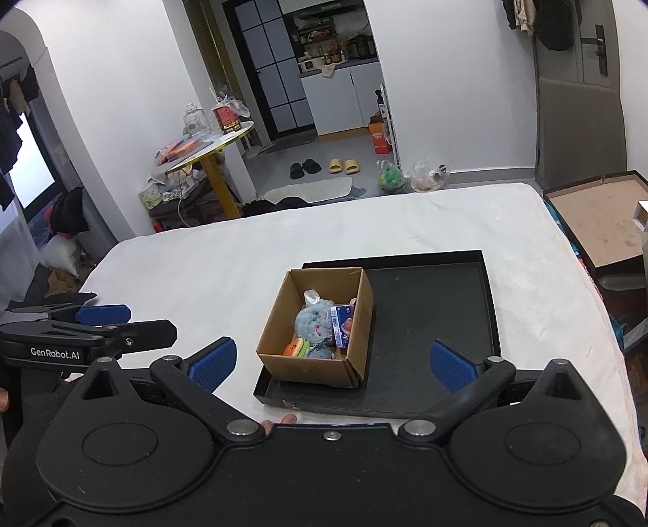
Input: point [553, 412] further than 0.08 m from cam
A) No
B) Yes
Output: A
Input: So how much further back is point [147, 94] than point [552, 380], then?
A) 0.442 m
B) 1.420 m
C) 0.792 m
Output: B
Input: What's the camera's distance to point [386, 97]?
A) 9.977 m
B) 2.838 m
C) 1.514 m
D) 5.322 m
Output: C
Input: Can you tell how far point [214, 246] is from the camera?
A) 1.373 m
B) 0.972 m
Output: B
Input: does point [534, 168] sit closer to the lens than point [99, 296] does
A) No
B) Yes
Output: A
